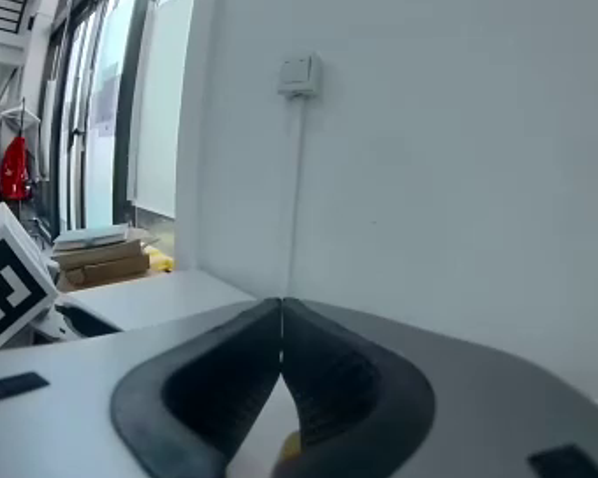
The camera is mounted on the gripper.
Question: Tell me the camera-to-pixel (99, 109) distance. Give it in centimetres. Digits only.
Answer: 149.1

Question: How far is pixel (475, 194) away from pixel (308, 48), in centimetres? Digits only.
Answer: 44.6

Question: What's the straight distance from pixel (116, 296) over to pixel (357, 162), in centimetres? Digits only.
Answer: 59.1

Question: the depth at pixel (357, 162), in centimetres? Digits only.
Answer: 49.0

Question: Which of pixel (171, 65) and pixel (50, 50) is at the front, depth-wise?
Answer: pixel (171, 65)

